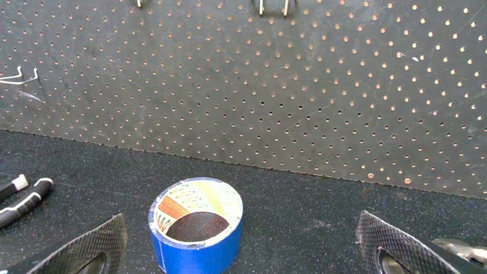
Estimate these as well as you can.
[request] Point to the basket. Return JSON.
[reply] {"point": null}
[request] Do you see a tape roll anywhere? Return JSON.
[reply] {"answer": true}
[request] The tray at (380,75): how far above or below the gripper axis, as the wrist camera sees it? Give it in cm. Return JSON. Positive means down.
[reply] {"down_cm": null}
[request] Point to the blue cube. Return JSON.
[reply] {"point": null}
